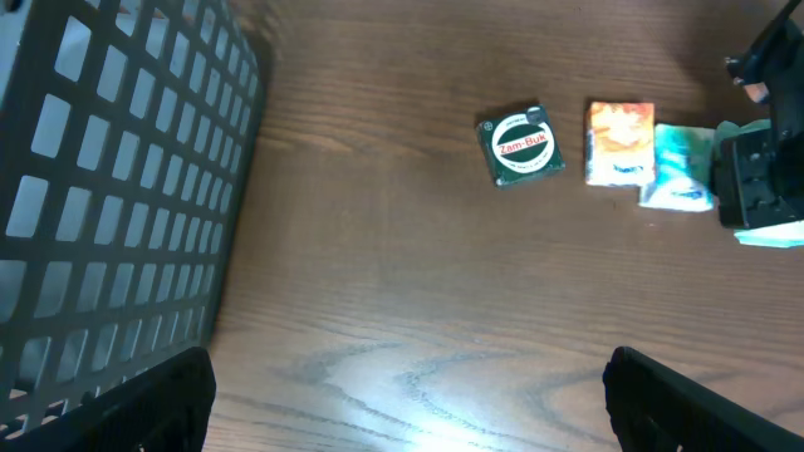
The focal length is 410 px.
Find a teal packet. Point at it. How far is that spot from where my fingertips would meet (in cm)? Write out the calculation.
Where the fingertips would meet: at (401, 371), depth: about 9.5 cm
Teal packet: at (676, 192), depth: about 35.6 cm
Ahead = object depth - fingertip depth = 35.6 - 9.5 = 26.1 cm
Right of the fingertips: about 23.9 cm
Down from the fingertips: about -6.4 cm
Distance = sqrt(ahead^2 + right^2 + down^2) = sqrt(26.1^2 + 23.9^2 + (-6.4)^2) = 36.0 cm
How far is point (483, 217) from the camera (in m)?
0.39
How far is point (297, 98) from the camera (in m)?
0.42
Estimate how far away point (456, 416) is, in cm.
37.0
